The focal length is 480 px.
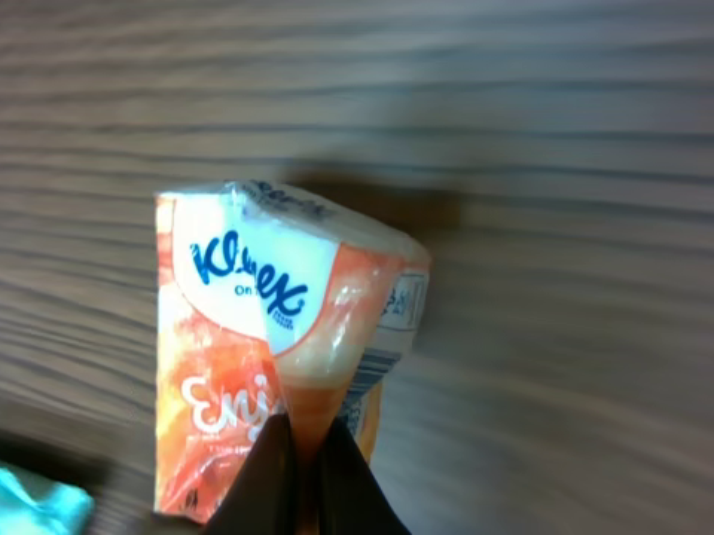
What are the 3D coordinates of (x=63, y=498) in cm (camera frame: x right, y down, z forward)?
(-10.4, 8.2, 16.1)

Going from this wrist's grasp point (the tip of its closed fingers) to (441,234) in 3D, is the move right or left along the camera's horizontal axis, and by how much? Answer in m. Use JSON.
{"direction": "right", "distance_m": 0.032}

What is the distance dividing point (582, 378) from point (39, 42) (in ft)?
0.641

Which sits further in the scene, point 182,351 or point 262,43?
point 262,43

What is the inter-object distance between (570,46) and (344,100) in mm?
58

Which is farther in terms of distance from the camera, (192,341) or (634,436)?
(634,436)

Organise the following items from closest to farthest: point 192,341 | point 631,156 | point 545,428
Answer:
point 192,341
point 631,156
point 545,428

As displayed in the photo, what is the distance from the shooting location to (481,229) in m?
0.137

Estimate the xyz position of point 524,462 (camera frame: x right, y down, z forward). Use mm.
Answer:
(50, 59, 151)

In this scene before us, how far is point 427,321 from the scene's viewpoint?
0.478 ft

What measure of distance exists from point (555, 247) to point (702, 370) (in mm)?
51

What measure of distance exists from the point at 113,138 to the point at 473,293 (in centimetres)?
12.2

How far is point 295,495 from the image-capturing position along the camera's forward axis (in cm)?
7.6

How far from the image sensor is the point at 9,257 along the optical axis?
0.165m

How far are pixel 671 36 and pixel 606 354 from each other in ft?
0.267

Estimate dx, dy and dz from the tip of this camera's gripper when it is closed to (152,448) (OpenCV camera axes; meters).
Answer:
(-0.067, 0.033, 0.079)

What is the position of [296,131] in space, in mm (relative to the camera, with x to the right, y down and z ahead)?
(-18, -40, 139)

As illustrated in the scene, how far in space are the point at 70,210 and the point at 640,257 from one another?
0.572 ft

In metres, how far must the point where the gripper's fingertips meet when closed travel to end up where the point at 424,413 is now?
0.066

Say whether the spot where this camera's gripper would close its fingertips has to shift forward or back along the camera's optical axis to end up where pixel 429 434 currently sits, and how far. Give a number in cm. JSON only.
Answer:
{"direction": "forward", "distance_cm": 6.0}

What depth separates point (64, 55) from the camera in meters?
0.145

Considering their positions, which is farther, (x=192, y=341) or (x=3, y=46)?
(x=3, y=46)

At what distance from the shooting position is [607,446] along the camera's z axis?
14.6 centimetres

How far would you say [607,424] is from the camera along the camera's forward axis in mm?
144

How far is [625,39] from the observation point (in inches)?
4.78

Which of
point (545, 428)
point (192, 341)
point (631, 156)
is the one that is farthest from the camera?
point (545, 428)

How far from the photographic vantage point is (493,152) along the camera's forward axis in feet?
0.434
